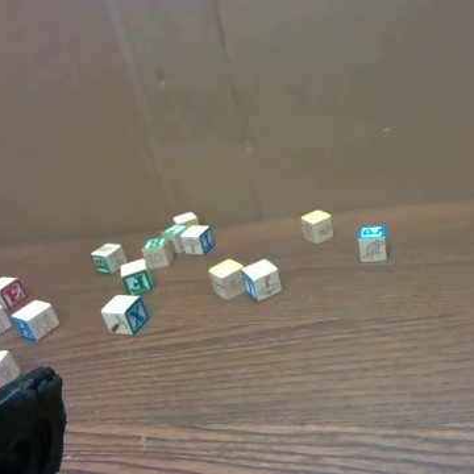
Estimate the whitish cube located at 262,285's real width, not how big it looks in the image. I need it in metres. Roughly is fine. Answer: 0.04 m.
